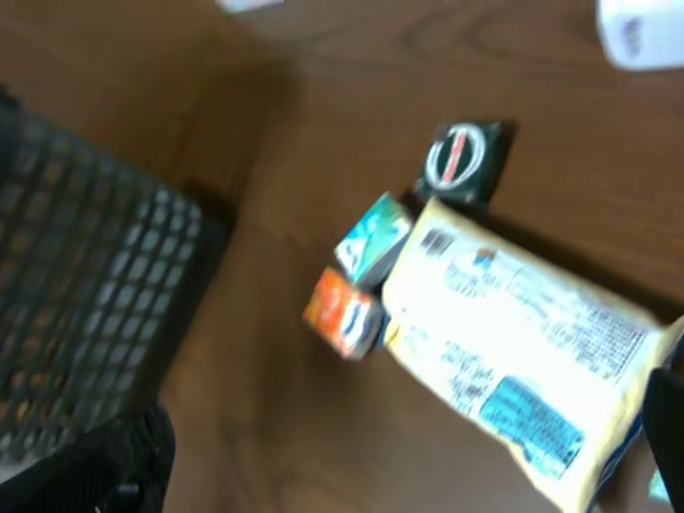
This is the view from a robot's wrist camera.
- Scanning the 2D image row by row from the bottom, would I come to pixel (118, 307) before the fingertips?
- No.
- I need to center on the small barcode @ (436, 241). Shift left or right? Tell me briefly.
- The answer is right.
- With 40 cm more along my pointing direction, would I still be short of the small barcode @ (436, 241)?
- no
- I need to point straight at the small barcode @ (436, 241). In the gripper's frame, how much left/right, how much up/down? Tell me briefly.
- It's 3.0 cm right and 6.1 cm down.
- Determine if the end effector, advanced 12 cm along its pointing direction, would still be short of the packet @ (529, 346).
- yes
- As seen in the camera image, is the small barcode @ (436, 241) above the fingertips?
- Yes.
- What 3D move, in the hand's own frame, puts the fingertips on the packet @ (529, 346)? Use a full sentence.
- It's 8.1 cm right, 9.5 cm down and 15.9 cm forward in the gripper's frame.
